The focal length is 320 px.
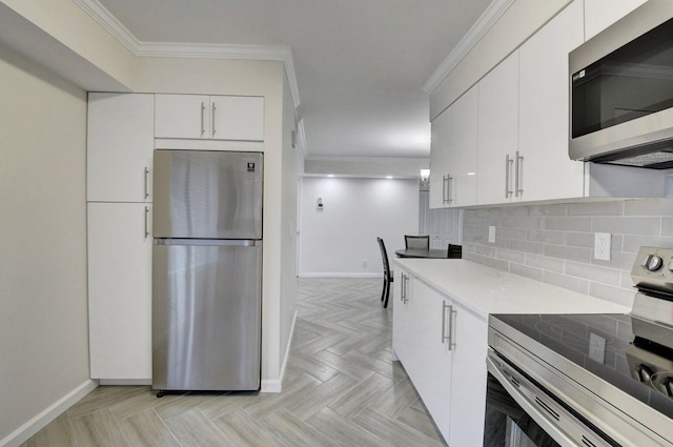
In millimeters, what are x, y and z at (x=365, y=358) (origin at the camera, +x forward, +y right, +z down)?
(2898, 261, 1215)

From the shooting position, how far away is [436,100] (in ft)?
8.80

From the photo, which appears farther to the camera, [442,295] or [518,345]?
[442,295]

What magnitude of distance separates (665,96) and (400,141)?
4150 mm

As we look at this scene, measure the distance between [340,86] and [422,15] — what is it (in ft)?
3.72

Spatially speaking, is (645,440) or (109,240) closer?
(645,440)

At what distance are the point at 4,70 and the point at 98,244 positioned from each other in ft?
3.60

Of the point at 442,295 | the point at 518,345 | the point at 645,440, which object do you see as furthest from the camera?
the point at 442,295

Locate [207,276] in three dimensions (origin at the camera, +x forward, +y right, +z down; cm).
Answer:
(219, -88, 36)

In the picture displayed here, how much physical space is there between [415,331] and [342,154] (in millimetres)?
4425

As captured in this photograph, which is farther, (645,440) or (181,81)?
(181,81)

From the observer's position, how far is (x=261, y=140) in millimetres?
2258

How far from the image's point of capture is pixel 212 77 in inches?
88.7

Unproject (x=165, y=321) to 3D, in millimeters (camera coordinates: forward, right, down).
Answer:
(2211, -1177, 673)

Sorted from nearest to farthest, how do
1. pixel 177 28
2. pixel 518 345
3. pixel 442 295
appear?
pixel 518 345 < pixel 442 295 < pixel 177 28

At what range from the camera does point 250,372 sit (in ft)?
7.33

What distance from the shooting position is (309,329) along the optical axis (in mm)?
3598

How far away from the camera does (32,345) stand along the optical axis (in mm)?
1815

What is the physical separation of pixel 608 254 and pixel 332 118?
9.97 ft

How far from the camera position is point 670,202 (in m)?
1.20

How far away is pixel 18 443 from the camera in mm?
1739

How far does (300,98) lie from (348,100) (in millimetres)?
482

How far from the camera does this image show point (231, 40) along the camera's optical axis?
2.15 meters
